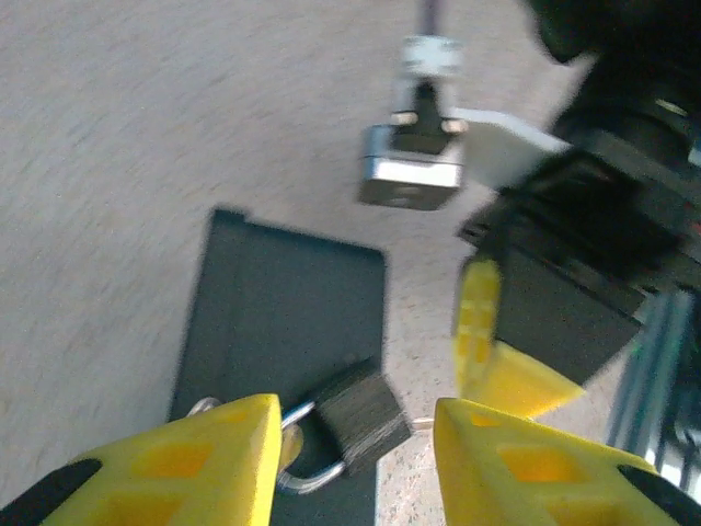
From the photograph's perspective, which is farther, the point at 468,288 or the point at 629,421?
the point at 629,421

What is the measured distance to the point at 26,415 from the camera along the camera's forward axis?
0.225 metres

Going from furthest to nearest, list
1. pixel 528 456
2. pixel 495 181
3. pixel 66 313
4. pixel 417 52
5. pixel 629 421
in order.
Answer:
pixel 629 421, pixel 66 313, pixel 495 181, pixel 417 52, pixel 528 456

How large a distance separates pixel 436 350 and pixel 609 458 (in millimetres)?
259

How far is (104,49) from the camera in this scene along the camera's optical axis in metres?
0.305

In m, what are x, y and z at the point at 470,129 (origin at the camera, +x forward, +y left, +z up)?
(0.162, -0.046, 0.050)

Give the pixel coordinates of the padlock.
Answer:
(355, 427)

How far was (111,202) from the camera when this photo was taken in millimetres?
274

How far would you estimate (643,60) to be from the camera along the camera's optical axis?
0.559 ft

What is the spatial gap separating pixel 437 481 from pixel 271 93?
0.315 meters

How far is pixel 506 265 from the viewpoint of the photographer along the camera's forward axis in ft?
0.502

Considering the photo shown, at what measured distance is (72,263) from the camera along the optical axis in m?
0.255

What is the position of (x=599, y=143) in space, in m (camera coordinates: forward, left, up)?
(0.135, -0.079, 0.038)

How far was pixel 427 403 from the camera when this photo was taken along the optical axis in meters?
0.304

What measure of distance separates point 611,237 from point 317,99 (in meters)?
0.270

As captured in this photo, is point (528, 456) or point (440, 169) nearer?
point (528, 456)

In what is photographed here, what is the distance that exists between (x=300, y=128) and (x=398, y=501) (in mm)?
279

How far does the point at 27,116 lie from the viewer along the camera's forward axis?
0.273 metres
